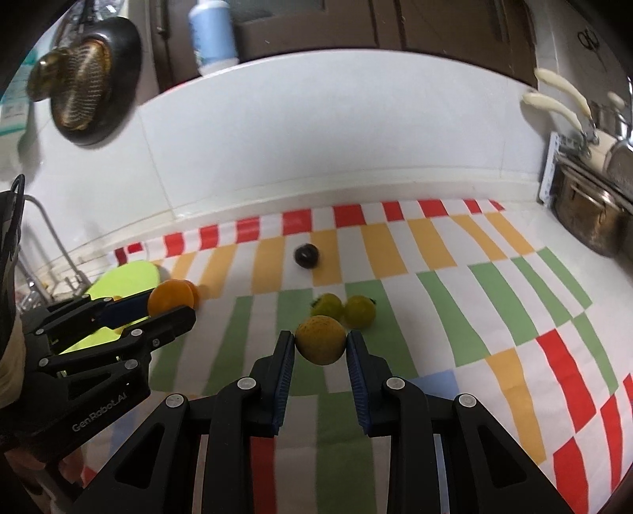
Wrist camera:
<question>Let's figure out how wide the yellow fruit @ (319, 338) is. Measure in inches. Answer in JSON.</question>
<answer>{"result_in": 1.0}</answer>
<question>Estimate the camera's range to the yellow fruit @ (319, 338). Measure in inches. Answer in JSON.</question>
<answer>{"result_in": 4.5}</answer>
